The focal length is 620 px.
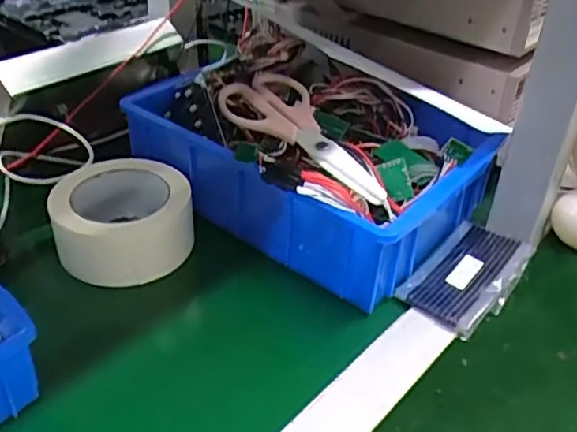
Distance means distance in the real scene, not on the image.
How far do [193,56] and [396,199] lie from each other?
378mm

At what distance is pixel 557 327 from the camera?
0.46 m

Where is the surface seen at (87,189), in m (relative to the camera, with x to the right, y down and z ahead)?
(-0.177, -0.023, 0.547)

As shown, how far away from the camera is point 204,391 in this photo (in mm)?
475

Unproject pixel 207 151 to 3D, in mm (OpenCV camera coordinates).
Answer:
(-65, -52, 500)

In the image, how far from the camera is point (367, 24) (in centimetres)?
65.4

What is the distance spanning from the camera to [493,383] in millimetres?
418

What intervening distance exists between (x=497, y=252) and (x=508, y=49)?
190mm

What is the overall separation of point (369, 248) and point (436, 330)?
82mm

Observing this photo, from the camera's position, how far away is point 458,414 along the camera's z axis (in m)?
0.40

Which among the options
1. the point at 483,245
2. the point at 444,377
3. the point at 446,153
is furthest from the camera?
the point at 483,245

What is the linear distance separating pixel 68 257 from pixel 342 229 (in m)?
0.21

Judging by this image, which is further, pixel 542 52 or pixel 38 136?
pixel 38 136

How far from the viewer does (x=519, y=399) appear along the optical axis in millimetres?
409

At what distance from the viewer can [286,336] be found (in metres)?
0.48

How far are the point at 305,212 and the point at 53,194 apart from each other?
0.20 m

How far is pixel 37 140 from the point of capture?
56.2cm

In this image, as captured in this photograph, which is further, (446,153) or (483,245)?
(483,245)

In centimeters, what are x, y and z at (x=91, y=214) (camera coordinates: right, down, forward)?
(-17.9, -0.2, 56.3)

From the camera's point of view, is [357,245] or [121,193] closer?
[357,245]

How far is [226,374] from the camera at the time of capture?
1.564 ft

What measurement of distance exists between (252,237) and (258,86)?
0.449ft

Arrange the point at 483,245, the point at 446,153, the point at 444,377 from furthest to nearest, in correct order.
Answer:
1. the point at 483,245
2. the point at 446,153
3. the point at 444,377
